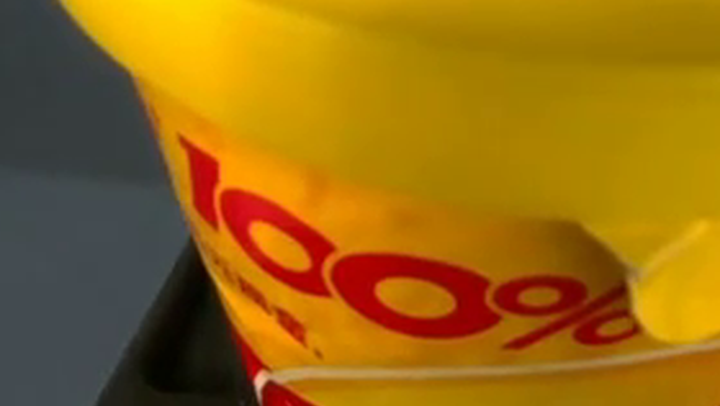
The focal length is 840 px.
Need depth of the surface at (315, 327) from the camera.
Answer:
6.3 centimetres
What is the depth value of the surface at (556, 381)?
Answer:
6.3 centimetres
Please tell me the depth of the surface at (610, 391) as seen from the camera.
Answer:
6.4 centimetres
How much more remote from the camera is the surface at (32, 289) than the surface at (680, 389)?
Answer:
19.4 centimetres
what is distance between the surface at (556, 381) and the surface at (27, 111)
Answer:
28.3 centimetres
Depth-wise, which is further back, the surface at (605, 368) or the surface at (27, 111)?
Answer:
The surface at (27, 111)
